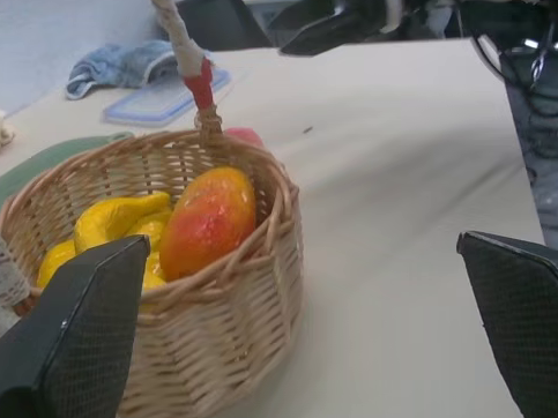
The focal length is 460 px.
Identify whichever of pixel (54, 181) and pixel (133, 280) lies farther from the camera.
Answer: Pixel (54, 181) sits farther back.
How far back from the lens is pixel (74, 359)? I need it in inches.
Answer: 2.5 inches from the camera.
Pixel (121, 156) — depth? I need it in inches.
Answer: 13.3 inches or so.
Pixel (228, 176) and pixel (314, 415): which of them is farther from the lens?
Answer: Farther: pixel (228, 176)
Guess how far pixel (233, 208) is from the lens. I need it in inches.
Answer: Roughly 10.4 inches.
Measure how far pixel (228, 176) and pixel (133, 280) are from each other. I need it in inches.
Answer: Best guess: 7.9 inches.
